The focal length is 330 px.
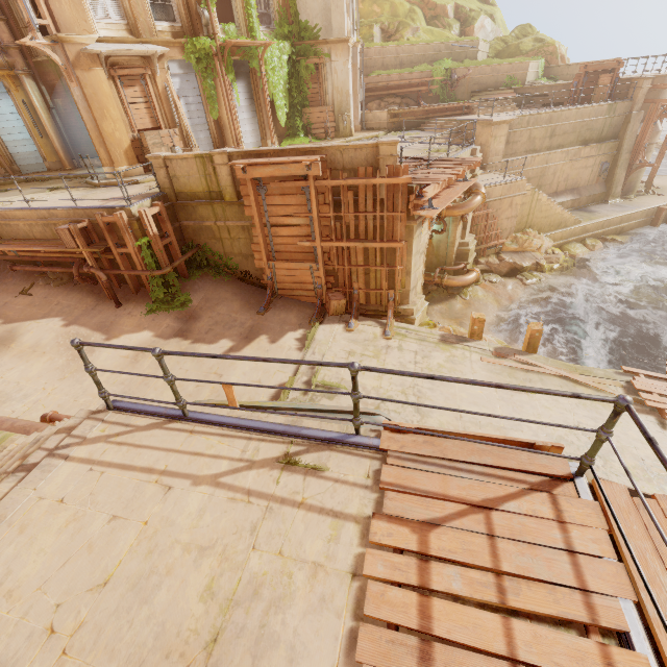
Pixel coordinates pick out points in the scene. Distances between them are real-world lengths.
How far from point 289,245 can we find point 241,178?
2.51 metres

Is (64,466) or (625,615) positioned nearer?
(625,615)

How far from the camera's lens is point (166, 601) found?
245cm

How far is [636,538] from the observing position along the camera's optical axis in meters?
2.49

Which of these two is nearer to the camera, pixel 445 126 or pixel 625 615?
pixel 625 615

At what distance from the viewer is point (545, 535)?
101 inches

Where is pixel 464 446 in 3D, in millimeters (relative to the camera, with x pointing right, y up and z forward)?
(1272, -1100, 3244)

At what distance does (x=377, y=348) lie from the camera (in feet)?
34.8

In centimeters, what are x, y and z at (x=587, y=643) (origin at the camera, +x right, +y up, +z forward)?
(157, -192, 206)

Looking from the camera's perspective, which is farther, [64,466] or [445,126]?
[445,126]

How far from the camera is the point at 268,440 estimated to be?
11.6 feet

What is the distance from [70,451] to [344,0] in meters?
22.8

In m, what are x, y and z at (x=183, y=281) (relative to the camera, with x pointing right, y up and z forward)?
(-5.47, 1.89, 12.19)

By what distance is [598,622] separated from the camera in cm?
214

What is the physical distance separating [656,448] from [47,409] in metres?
11.3

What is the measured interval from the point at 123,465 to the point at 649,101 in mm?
31890

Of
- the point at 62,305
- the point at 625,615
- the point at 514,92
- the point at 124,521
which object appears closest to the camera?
the point at 625,615

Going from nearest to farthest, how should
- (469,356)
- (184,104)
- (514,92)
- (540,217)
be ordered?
(469,356) < (184,104) < (540,217) < (514,92)

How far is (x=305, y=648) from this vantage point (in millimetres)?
2186

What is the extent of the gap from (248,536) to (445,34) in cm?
3613

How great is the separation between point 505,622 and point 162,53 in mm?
19310

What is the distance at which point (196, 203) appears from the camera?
11.5 m

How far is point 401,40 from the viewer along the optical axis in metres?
25.5
